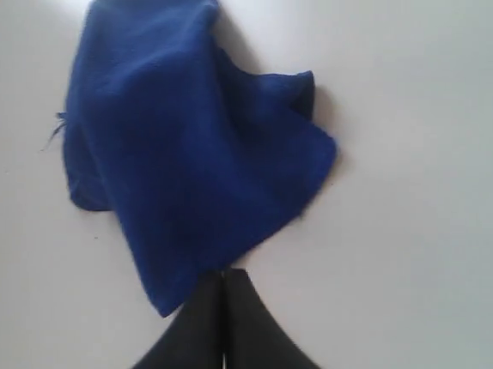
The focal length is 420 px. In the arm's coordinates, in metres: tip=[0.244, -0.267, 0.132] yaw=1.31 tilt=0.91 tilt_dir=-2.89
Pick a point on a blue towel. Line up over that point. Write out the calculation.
Blue towel: at (184, 146)
Spot straight below the gripper: (343, 328)
Gap right in the image ≈ -0.073 m
Gap up in the image ≈ 0.105 m
Image right, in the arm's axes = (cos(yaw), sin(yaw)) = (cos(1.31), sin(1.31)) = (0.258, 0.966)
Image up, in the arm's axes = (-sin(yaw), cos(yaw)) = (-0.966, 0.258)
Move = gap right · image right + gap up · image up = -0.073 · (0.258, 0.966) + 0.105 · (-0.966, 0.258) = (-0.120, -0.043) m
Goal = tip + move = (0.244, -0.267) + (-0.120, -0.043) = (0.124, -0.310) m
Distance to move = √((-0.120)² + (-0.043)²) = 0.127 m
Already lined up (within 0.02 m)? 0.127 ≥ 0.02, so no
